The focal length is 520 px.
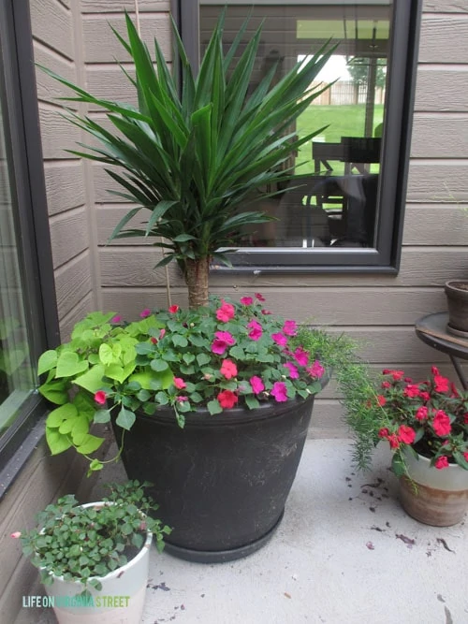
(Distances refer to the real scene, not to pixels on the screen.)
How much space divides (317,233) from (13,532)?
169cm

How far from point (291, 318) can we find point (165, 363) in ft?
3.37

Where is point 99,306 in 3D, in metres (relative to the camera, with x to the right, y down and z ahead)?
(-0.60, -0.02, 2.29)

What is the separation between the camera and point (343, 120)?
7.67 feet

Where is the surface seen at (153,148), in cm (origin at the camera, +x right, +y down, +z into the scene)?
(-22, -46, 145)

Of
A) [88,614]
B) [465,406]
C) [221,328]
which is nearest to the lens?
[88,614]

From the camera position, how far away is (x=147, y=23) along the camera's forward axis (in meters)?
2.03

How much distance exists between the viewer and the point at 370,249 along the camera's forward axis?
7.61ft

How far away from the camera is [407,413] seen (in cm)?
181

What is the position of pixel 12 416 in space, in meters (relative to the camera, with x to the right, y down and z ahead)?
(-0.65, 0.31, 1.51)

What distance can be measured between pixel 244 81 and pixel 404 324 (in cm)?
133

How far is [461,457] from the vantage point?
5.55ft

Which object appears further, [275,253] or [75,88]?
[275,253]

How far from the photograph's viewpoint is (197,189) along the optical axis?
158 cm

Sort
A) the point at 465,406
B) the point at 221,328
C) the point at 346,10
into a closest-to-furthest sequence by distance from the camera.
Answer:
the point at 221,328
the point at 465,406
the point at 346,10

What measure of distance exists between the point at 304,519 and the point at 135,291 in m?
1.17

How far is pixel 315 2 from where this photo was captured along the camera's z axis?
2205 mm

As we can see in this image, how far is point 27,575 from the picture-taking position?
1.50m

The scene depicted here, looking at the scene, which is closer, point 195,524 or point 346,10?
point 195,524

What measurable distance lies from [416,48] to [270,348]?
1.37 metres

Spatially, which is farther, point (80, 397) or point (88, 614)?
point (80, 397)

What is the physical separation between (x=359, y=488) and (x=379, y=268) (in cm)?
93

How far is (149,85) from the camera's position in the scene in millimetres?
1392
